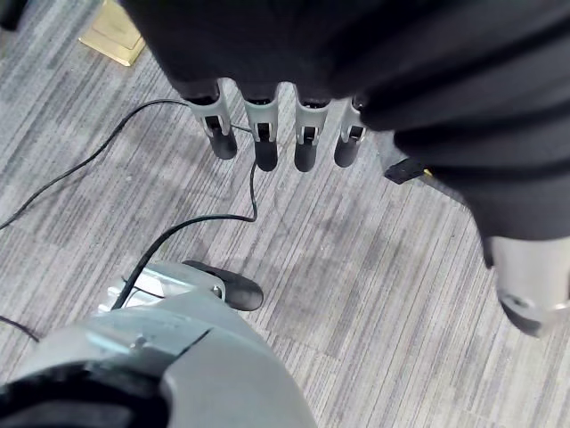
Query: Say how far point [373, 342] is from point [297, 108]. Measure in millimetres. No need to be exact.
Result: about 609 mm
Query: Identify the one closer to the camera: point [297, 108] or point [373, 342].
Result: point [297, 108]
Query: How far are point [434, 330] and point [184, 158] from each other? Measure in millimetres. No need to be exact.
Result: about 689 mm
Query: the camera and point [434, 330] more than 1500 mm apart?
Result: no
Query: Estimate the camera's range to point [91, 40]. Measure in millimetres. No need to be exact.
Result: about 600 mm
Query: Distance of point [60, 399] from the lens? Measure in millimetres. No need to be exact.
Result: about 104 mm
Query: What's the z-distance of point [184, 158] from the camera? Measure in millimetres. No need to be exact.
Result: about 607 mm
